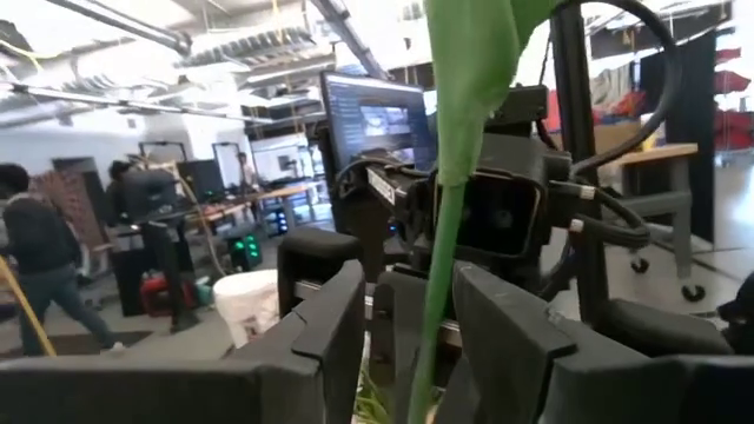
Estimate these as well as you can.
How much farther forward along the tool axis is the green stem than the fingertips in metres?
Answer: 0.03 meters
